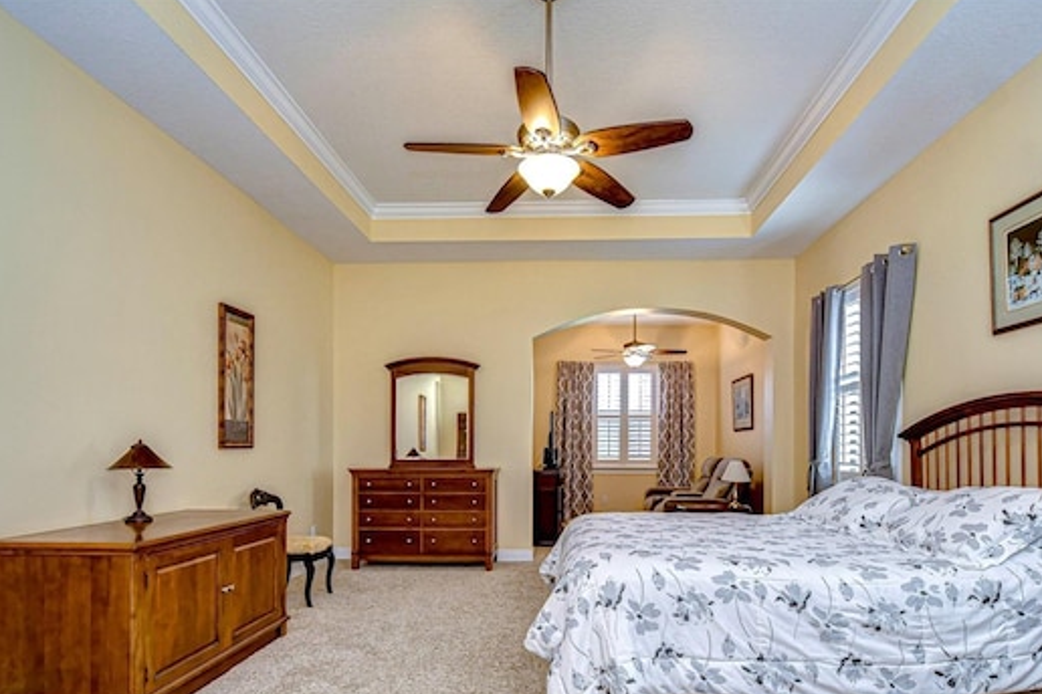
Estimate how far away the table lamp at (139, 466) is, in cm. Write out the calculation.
Opposite edges: (151, 447), (124, 522)
Actual span ≈ 37.7 cm
Span in pixels = √((151 − 124)² + (522 − 447)²) = 80 px
Focal length ≈ 630 px
Distance from the camera = focal length × actual span / span in pixels = 630 × 37.7 / 80 = 296.9 cm
